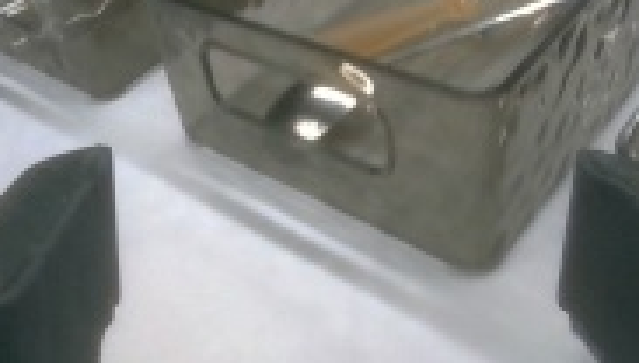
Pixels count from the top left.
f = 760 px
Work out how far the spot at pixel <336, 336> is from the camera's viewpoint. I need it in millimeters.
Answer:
Approximately 248 millimeters.
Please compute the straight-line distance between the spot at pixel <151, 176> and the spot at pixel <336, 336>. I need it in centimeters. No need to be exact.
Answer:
About 11 centimeters.
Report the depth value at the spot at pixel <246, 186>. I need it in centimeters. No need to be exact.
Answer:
Approximately 31 centimeters.
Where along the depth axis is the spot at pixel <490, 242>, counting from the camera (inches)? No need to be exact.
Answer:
The depth is 10 inches.
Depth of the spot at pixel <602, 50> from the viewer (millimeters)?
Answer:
About 264 millimeters from the camera.
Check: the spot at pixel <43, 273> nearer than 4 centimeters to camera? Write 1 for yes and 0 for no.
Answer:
0
